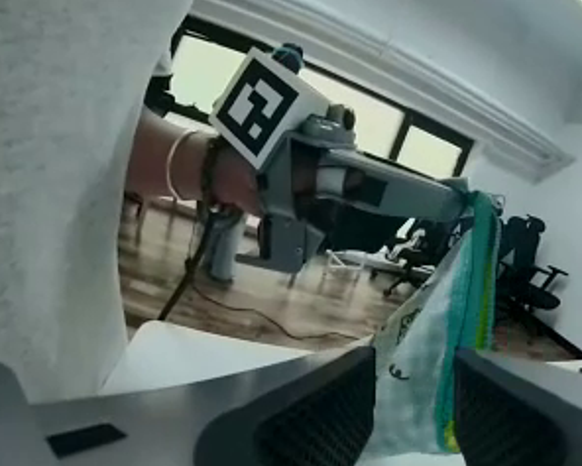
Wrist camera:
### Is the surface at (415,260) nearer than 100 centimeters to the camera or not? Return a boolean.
false

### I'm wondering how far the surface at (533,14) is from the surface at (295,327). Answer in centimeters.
roughly 374 centimeters

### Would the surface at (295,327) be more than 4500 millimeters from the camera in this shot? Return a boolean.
false

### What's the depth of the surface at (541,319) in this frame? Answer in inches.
roughly 93 inches

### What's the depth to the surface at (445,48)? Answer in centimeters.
roughly 233 centimeters

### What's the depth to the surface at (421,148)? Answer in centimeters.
roughly 300 centimeters

